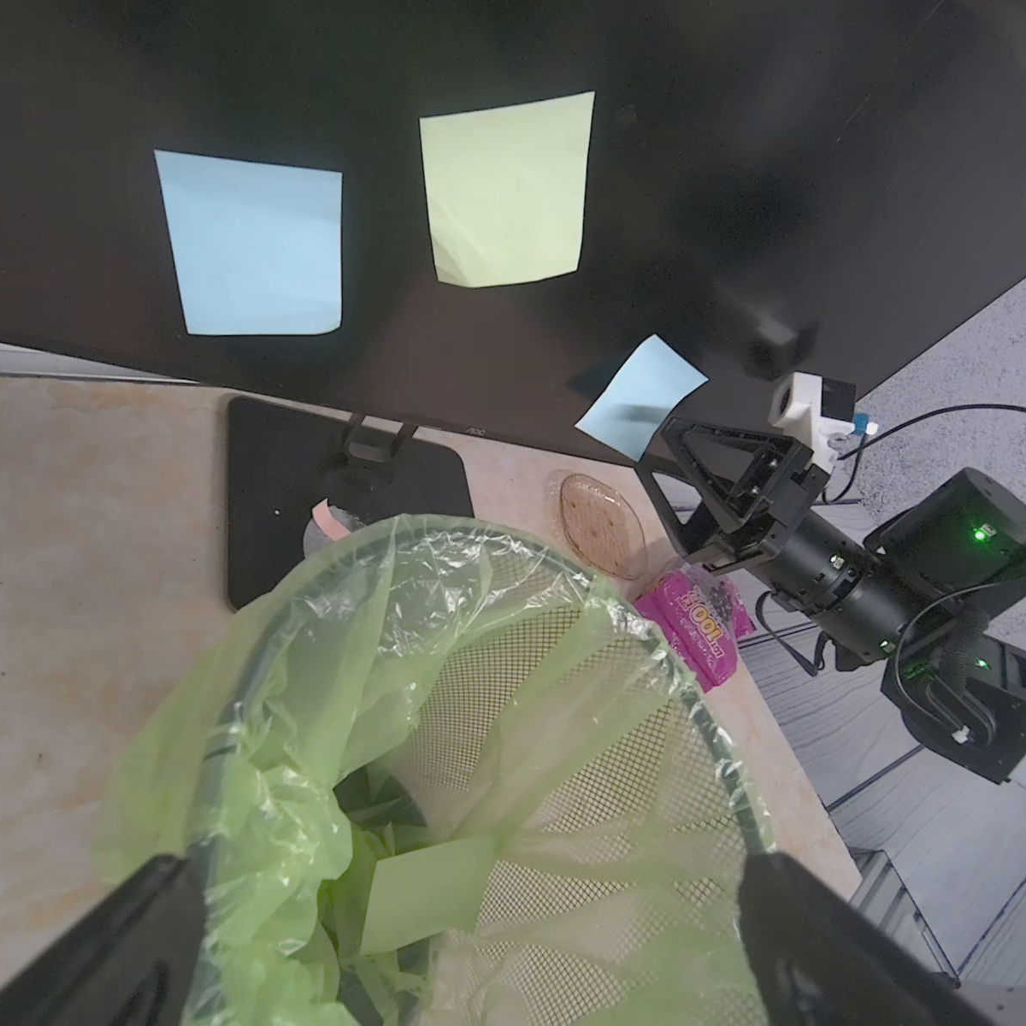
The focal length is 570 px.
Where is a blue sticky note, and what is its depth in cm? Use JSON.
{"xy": [253, 219], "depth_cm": 25.8}
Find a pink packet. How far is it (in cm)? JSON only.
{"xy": [698, 614], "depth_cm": 67.9}
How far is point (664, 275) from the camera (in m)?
0.327
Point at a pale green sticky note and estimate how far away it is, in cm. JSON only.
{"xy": [504, 162], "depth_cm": 25.4}
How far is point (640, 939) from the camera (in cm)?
26.0
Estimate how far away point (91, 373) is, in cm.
46.9
